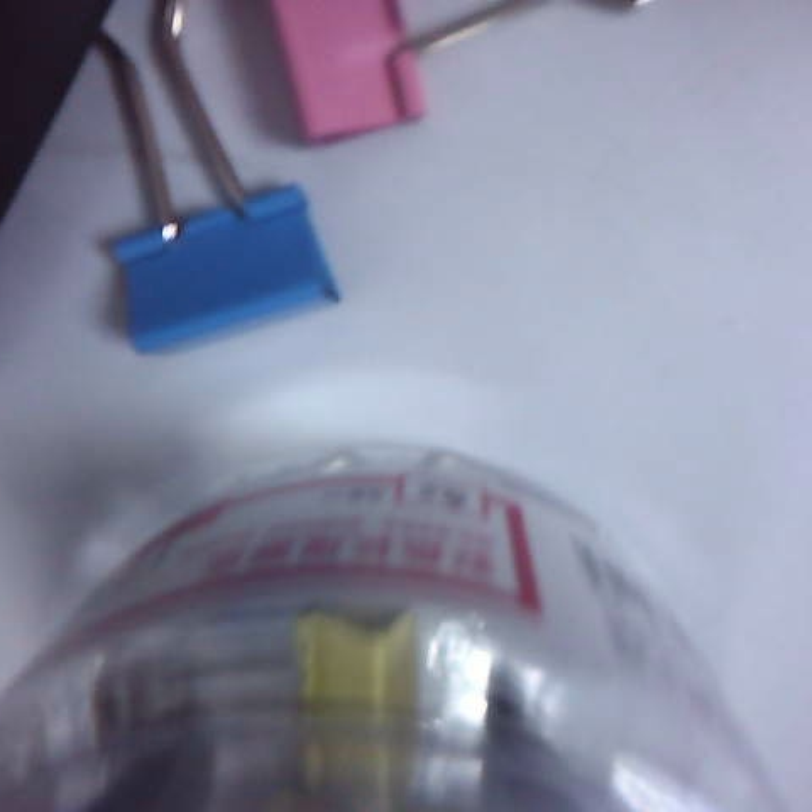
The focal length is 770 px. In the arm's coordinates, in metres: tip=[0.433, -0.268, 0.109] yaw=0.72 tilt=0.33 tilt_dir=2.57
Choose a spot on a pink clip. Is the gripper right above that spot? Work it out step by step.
Pink clip: at (356, 76)
Going straight down, the gripper lands at: (368, 646)
Gap right in the image ≈ 0.000 m
Gap up in the image ≈ 0.076 m
Image right, in the arm's axes = (cos(yaw), sin(yaw)) = (cos(0.72), sin(0.72)) = (0.752, 0.659)
Image up, in the arm's axes = (-sin(yaw), cos(yaw)) = (-0.659, 0.752)
Move = gap right × image right + gap up × image up = 0.000 × (0.752, 0.659) + 0.076 × (-0.659, 0.752) = (-0.050, 0.057) m
Goal = tip + move = (0.433, -0.268) + (-0.050, 0.057) = (0.383, -0.211) m
Distance to move = √((-0.050)² + 0.057²) = 0.076 m
Lined up (within 0.02 m)? 0.076 ≥ 0.02, so no
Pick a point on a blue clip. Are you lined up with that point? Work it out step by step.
Blue clip: at (242, 263)
Going straight down, the gripper lands at: (368, 646)
Gap right in the image ≈ -0.014 m
Gap up in the image ≈ 0.055 m
Image right, in the arm's axes = (cos(yaw), sin(yaw)) = (cos(0.72), sin(0.72)) = (0.752, 0.659)
Image up, in the arm's axes = (-sin(yaw), cos(yaw)) = (-0.659, 0.752)
Move = gap right × image right + gap up × image up = -0.014 × (0.752, 0.659) + 0.055 × (-0.659, 0.752) = (-0.047, 0.032) m
Goal = tip + move = (0.433, -0.268) + (-0.047, 0.032) = (0.386, -0.236) m
Distance to move = √((-0.047)² + 0.032²) = 0.057 m
Lined up (within 0.02 m)? 0.057 ≥ 0.02, so no
